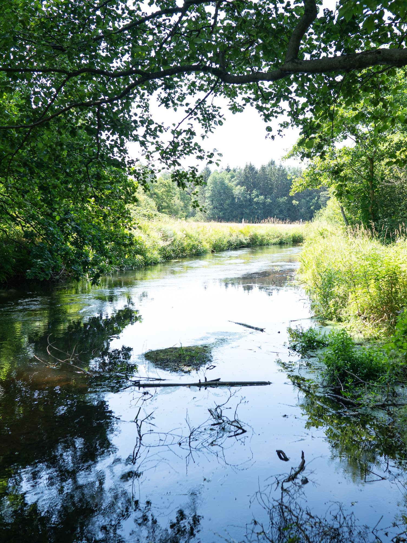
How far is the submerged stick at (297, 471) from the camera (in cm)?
404.3
